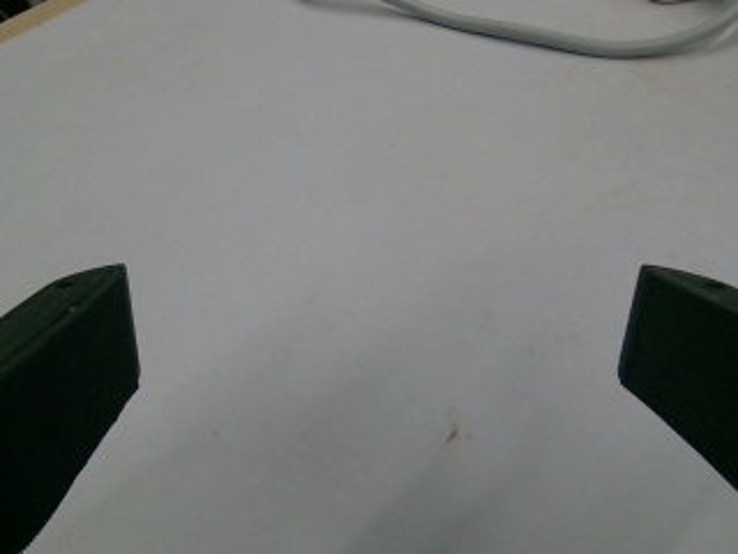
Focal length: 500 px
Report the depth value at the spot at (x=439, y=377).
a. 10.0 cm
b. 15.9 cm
b
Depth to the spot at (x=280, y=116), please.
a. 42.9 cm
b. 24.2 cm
b
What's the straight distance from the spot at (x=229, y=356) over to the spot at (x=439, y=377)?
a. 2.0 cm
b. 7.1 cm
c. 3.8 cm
b
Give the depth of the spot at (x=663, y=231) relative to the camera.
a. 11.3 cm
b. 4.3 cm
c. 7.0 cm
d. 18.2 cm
d
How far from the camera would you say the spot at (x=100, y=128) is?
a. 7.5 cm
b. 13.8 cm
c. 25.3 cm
c
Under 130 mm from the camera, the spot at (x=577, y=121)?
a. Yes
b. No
b
